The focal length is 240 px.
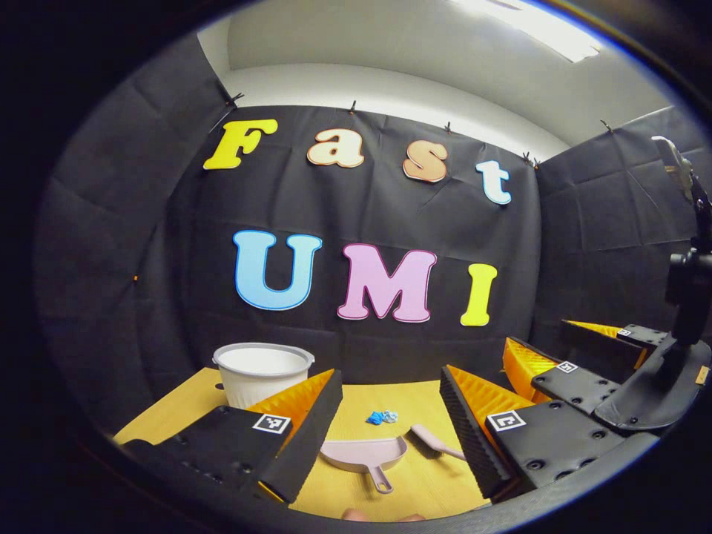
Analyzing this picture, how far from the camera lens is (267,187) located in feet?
2.897

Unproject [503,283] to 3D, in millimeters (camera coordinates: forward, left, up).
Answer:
(887, -641, -82)

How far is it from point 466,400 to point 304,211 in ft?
2.912

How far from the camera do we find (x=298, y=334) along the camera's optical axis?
2.678 feet

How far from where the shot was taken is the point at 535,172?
102.0 centimetres

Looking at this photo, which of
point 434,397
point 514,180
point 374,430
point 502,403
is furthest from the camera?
point 514,180

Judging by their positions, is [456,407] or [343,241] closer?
[456,407]

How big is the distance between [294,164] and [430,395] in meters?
1.165

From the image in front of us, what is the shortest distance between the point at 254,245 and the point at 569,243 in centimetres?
132.6

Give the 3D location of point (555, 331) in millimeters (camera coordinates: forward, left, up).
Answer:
(728, -857, -321)

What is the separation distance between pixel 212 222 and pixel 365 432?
3.281 ft

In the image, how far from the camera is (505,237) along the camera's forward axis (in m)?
0.923

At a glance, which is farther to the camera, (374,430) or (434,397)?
(434,397)

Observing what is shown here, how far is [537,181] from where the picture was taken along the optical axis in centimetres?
100.2

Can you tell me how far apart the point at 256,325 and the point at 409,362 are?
593mm

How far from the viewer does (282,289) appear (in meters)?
0.831

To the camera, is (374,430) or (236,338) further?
(236,338)

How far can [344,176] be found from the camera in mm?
919

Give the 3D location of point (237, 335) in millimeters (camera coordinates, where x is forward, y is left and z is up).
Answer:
(796, 461, -291)

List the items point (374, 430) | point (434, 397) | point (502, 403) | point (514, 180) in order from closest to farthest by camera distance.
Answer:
1. point (502, 403)
2. point (374, 430)
3. point (434, 397)
4. point (514, 180)

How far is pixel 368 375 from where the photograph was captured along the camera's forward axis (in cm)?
80.8

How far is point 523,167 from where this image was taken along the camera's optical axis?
1.004 m

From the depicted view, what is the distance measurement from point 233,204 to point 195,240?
0.237 m
